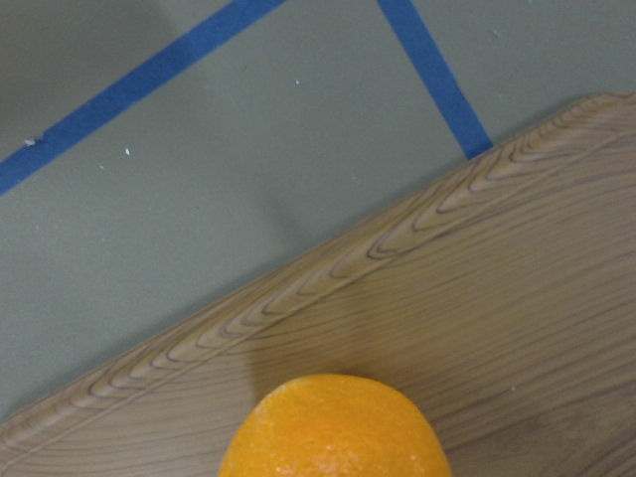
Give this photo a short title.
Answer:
Orange near a wooden edge
which is nearer, the point at [142, 241] or the point at [319, 418]
Answer:
The point at [319, 418] is nearer.
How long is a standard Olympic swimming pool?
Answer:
An Olympic swimming pool is 50 metres long.
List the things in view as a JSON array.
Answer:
["orange", "wood-grain surface", "blue tape strips", "grey floor"]
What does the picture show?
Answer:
An orange sits on a wood-grain surface, with a grey floor marked by strips of blue tape beyond its edge.
From this vantage point, how far off is the point at [463, 78] (centimetres)?
Answer:
16.2 cm or so.
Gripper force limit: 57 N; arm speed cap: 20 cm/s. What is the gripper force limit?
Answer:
57 N
From where this photo was taken, how far away is the point at [576, 54] (centimetres)?
Answer:
15.9 cm from the camera.
